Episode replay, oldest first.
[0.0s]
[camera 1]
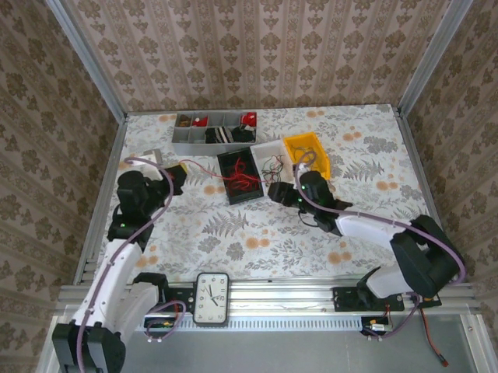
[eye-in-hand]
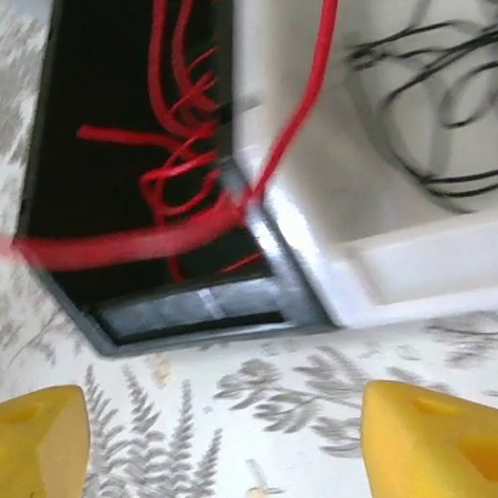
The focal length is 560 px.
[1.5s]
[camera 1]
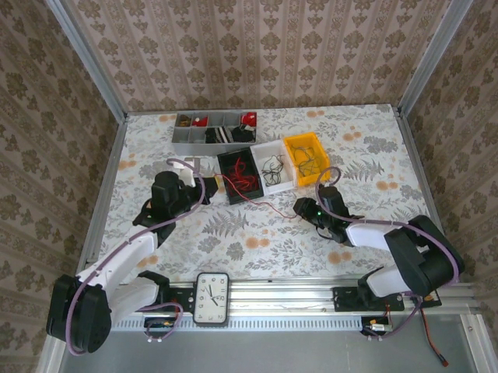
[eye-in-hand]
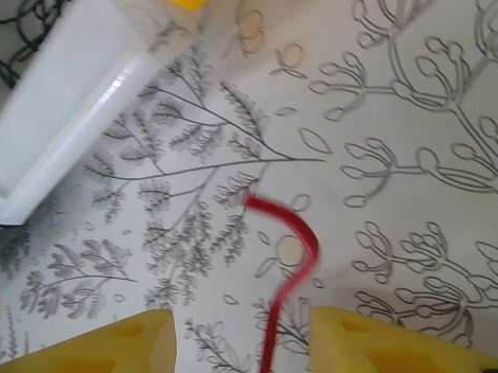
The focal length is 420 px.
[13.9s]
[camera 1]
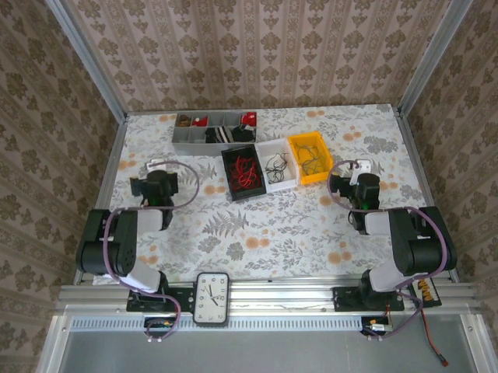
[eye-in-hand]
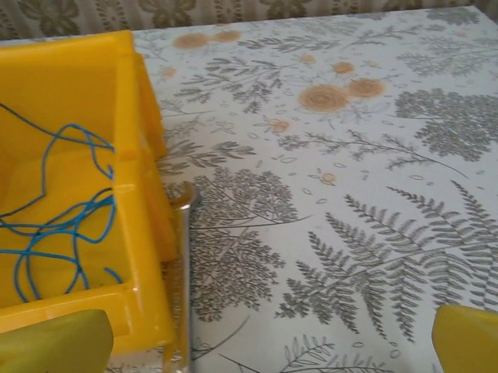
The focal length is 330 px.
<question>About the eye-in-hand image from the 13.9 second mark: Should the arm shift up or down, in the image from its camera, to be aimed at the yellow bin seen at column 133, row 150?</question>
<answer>up</answer>
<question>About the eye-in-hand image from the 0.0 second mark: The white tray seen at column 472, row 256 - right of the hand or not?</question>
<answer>yes</answer>
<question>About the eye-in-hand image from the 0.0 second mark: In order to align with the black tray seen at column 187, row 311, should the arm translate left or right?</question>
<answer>left</answer>
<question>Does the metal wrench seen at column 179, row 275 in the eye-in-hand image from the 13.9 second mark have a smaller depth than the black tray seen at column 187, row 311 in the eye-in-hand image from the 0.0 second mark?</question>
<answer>yes</answer>
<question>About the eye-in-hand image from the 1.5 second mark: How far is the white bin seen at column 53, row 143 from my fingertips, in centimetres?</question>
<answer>8.7cm</answer>
